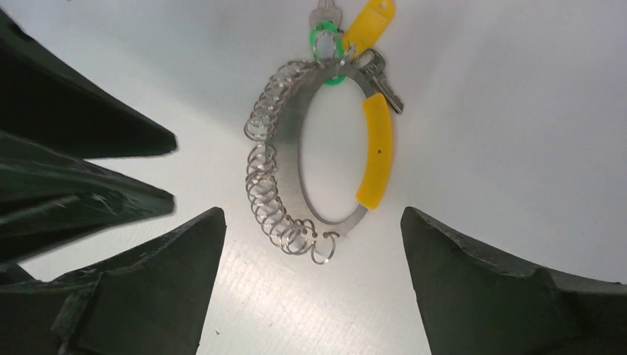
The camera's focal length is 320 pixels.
Of the yellow tag @ x=373, y=20 and the yellow strip @ x=371, y=191, the one the claw is nearest to is the yellow strip.
I need to move sideways to line up with the key @ x=371, y=61, and the move is 4.2 centimetres right.
The gripper's remaining advance to be level with the key @ x=371, y=61 is 12.7 centimetres.
